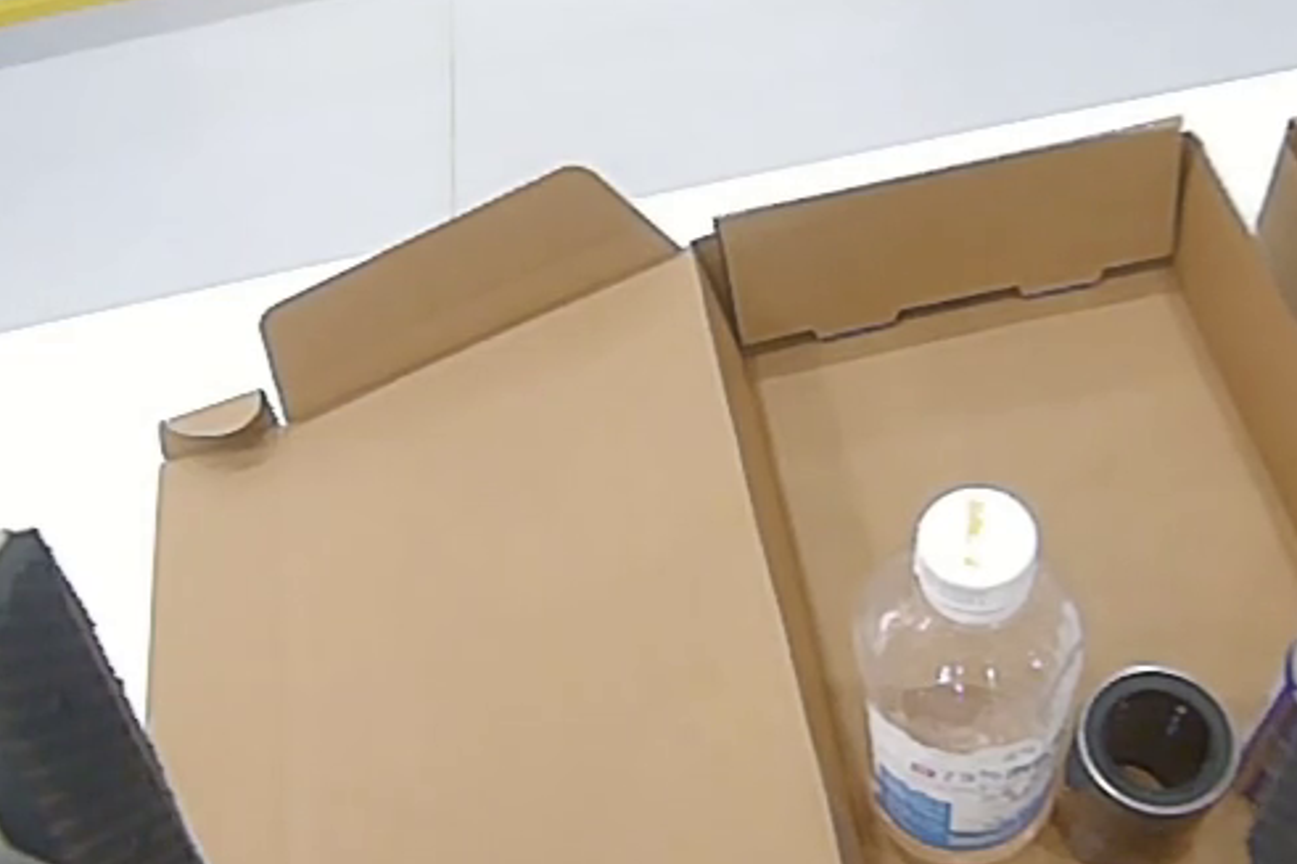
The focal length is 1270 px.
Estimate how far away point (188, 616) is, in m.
0.540
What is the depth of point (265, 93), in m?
1.984
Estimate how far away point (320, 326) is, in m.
0.540
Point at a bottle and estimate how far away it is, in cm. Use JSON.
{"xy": [973, 638], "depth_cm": 33.6}
